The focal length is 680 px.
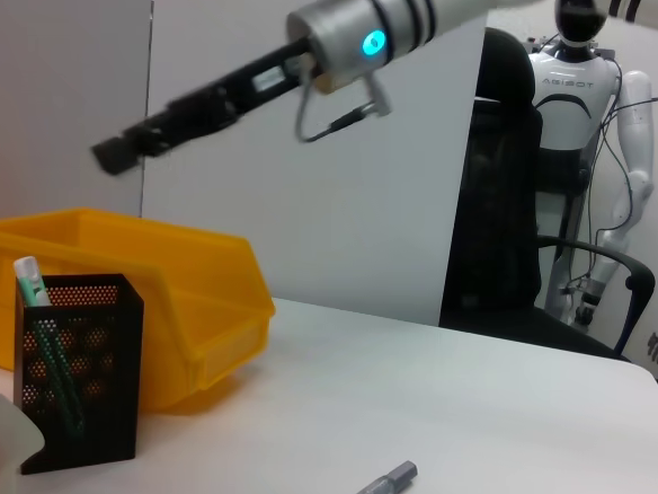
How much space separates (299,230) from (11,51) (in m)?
0.39

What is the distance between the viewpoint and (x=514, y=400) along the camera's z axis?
63.0cm

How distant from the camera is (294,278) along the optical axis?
889 millimetres

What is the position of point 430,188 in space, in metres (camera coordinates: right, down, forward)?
(0.126, -0.072, 0.852)

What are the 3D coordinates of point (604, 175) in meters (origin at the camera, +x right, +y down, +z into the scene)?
(0.952, -0.248, 2.425)

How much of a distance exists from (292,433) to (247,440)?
0.120 ft

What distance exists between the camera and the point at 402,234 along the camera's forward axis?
86.5 cm

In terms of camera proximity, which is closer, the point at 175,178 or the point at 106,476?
the point at 106,476

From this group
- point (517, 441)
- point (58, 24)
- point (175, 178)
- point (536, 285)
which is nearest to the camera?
point (517, 441)

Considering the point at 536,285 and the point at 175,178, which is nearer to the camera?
the point at 175,178

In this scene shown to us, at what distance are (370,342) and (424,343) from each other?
0.06m

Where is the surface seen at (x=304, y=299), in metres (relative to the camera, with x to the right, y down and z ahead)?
(-0.032, 0.068, 0.892)

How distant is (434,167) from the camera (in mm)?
846

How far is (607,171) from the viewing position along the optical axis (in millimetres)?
2421

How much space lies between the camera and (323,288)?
88.7 centimetres

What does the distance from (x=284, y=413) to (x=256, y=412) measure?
23 millimetres

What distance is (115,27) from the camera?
77.1cm

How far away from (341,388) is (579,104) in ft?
6.29

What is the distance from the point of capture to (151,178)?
0.88m

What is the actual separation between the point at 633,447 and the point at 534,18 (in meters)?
2.33

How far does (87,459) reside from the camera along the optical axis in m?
0.44

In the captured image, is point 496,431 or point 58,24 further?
point 58,24

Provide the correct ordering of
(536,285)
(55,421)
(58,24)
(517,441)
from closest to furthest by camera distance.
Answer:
(55,421) < (517,441) < (58,24) < (536,285)
